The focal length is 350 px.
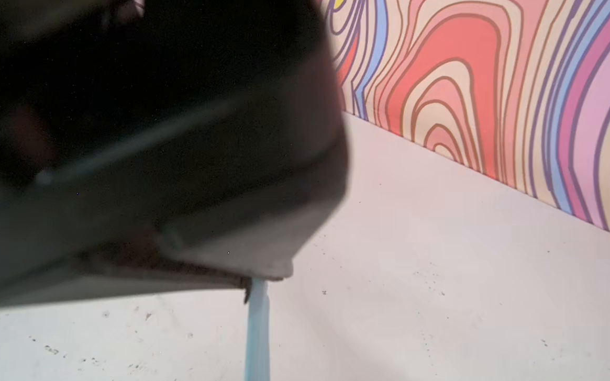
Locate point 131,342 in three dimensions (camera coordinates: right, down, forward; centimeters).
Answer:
(-13.7, 11.2, 25.5)

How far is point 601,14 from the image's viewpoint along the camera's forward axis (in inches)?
16.65

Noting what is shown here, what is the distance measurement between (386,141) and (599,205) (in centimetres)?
26.7

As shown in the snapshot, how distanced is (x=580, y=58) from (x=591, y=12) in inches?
1.66

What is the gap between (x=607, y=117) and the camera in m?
0.45

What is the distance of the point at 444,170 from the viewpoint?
506 mm

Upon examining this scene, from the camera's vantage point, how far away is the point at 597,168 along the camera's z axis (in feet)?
1.55

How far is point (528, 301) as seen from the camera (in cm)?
37.1

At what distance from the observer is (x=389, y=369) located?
28.8cm

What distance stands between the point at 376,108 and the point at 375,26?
4.17 inches

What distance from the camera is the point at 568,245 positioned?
44.7 cm

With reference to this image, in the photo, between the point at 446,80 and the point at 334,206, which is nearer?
the point at 334,206

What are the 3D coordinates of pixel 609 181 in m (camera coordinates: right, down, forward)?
(0.361, -0.007, 0.473)

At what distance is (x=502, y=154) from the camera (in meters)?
0.52

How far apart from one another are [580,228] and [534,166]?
0.289 feet

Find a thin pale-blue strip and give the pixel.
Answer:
(258, 342)

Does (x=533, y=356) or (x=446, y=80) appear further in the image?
(x=446, y=80)

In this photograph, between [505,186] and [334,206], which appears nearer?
[334,206]
